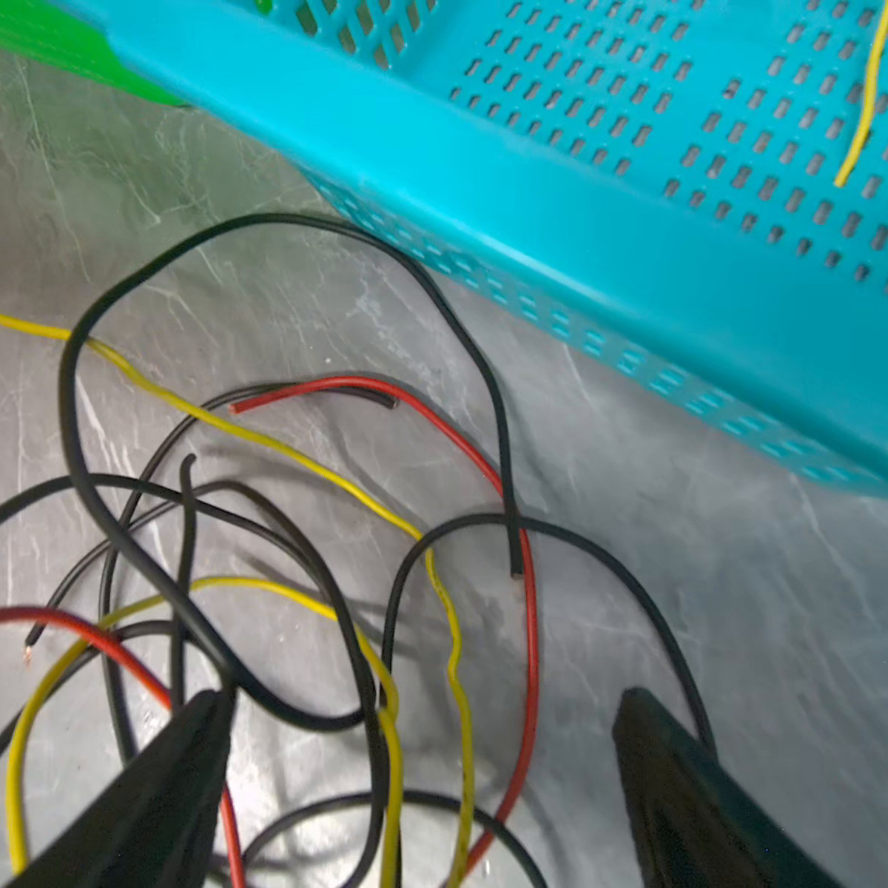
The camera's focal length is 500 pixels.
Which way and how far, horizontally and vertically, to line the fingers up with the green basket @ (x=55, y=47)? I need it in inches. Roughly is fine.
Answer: left 6 in, then up 5 in
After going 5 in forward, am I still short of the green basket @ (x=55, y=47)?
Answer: yep
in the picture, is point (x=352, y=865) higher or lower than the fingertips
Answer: lower
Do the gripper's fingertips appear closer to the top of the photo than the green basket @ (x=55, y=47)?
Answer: nope
